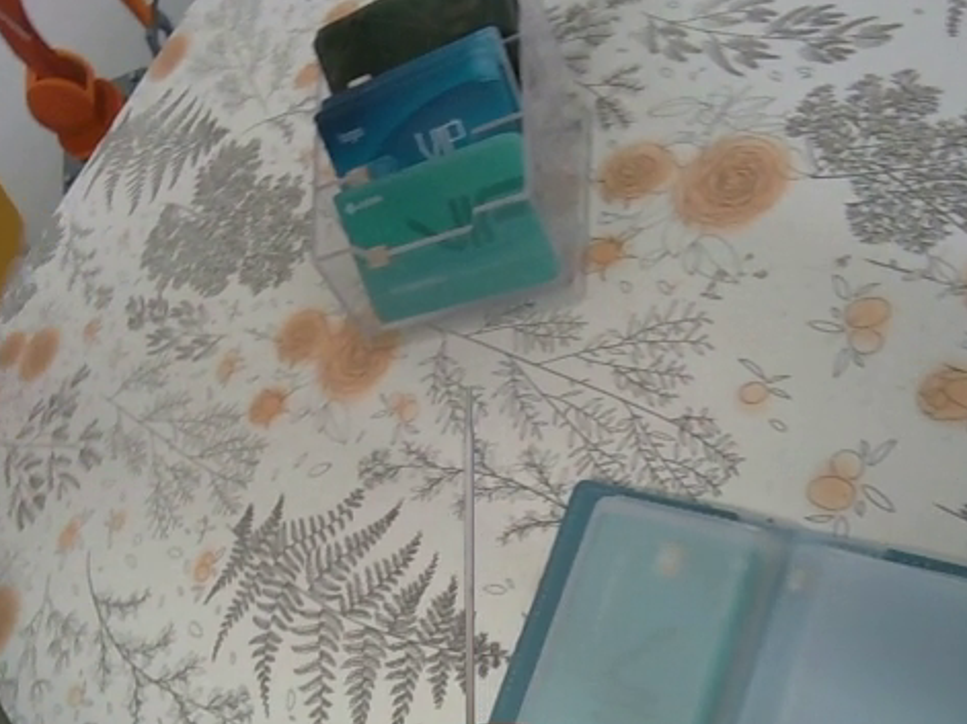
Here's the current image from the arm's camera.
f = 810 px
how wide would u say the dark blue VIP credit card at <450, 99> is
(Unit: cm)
roughly 3.6 cm

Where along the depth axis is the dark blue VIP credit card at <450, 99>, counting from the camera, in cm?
roughly 31.5 cm

